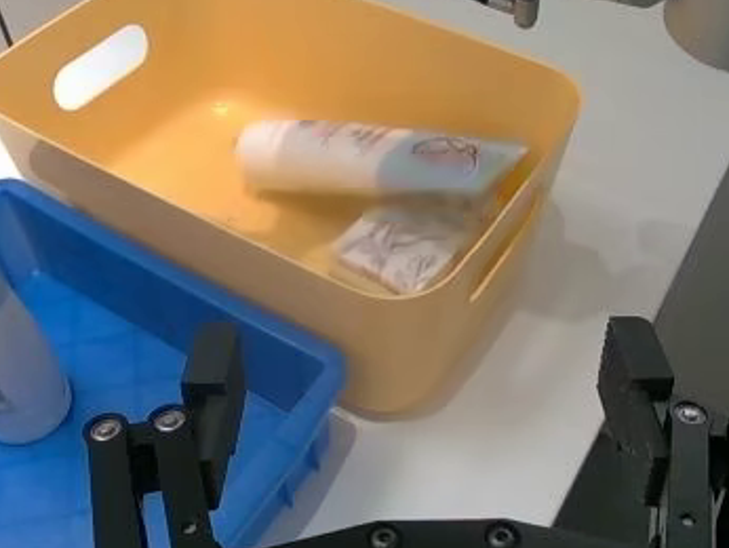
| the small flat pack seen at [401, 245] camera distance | 53.5 centimeters. |
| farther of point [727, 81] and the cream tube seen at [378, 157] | Point [727, 81]. |
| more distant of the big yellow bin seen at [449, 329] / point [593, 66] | Point [593, 66]. |
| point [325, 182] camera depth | 55.1 centimeters. |
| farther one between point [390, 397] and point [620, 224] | Point [620, 224]. |
